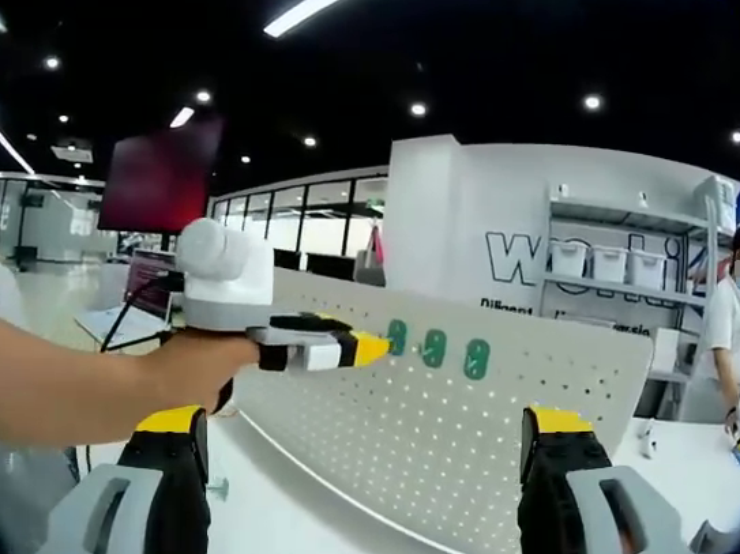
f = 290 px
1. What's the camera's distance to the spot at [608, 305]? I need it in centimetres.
around 186.4 cm
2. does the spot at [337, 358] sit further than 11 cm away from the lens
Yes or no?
yes
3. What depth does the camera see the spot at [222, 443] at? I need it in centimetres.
around 46.8 cm
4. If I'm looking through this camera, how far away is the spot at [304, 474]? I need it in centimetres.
around 43.8 cm
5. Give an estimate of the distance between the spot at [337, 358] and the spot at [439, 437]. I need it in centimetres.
around 18.5 cm
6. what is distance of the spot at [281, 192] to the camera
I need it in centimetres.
around 517.4 cm
